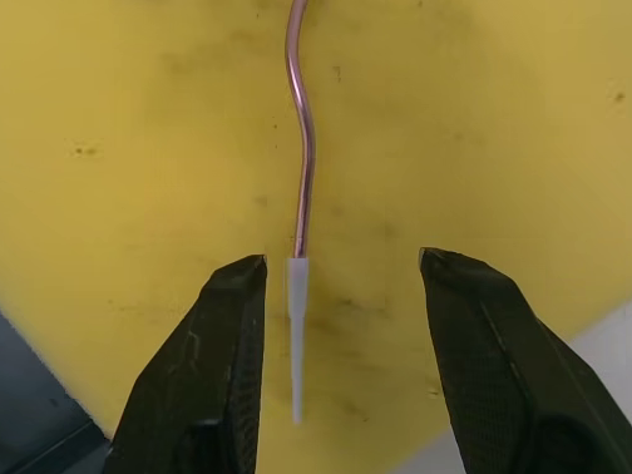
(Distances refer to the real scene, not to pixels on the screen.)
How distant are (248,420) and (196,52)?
0.088m

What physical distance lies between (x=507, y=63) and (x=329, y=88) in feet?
0.160

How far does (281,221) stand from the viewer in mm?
128

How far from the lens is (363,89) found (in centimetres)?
12.5

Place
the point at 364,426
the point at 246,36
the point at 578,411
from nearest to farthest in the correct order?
the point at 578,411 < the point at 246,36 < the point at 364,426

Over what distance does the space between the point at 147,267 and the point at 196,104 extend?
0.143 ft

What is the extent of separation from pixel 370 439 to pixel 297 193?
0.244ft

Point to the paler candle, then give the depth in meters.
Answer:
(297,287), 0.129 meters

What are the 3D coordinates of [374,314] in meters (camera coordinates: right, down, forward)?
(0.016, 0.021, 0.137)

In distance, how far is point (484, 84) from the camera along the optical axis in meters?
0.129

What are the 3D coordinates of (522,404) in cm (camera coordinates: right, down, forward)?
(2.6, 2.1, 6.2)

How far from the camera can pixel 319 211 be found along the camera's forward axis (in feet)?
0.423

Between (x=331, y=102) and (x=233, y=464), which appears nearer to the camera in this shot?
(x=233, y=464)

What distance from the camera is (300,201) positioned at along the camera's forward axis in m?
0.126

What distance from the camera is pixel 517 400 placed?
0.064m

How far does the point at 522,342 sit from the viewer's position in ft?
0.222

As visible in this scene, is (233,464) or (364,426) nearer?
(233,464)

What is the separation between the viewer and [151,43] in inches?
4.63
